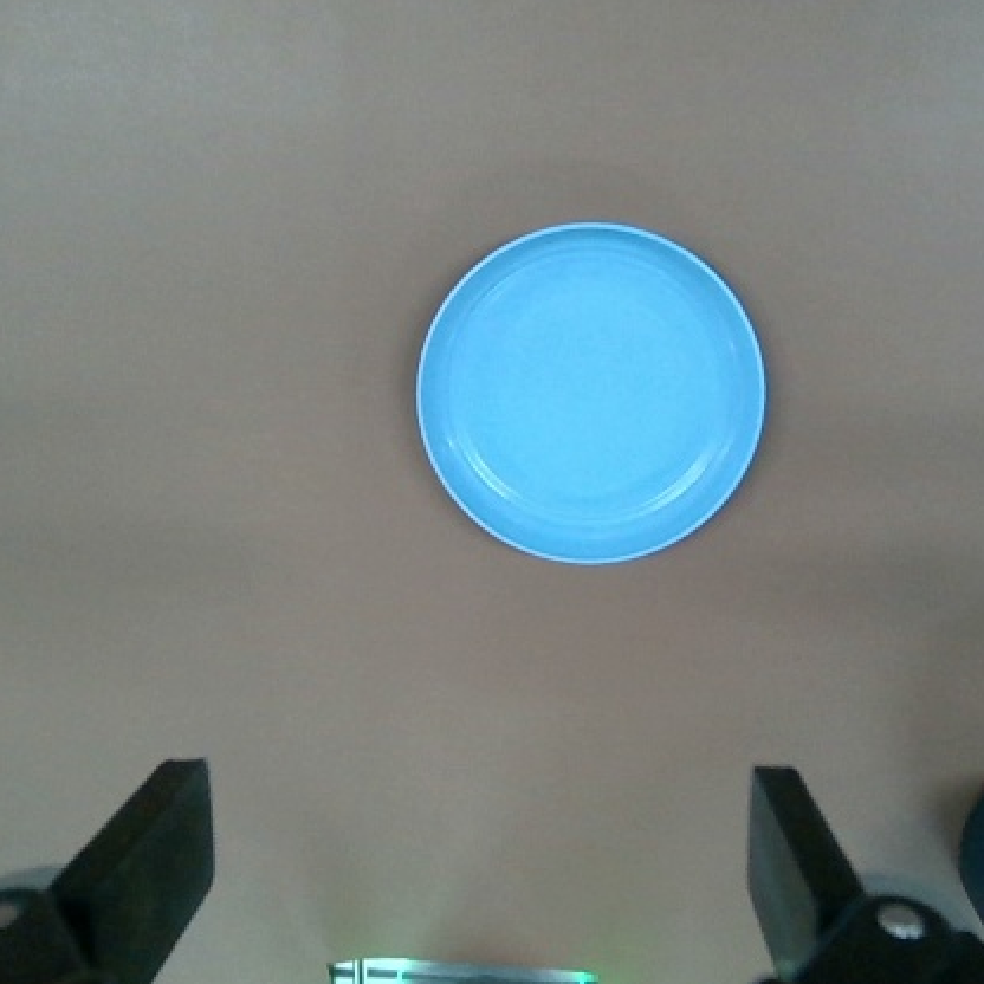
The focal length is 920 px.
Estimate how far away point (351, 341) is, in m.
0.537
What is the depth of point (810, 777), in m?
0.604
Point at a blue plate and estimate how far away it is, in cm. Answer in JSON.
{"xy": [587, 370], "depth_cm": 53.3}
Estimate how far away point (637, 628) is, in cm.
57.9
